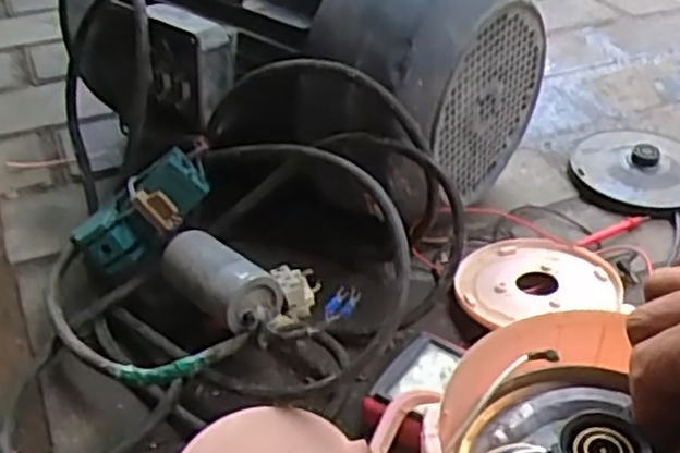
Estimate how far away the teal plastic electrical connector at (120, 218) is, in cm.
64.6
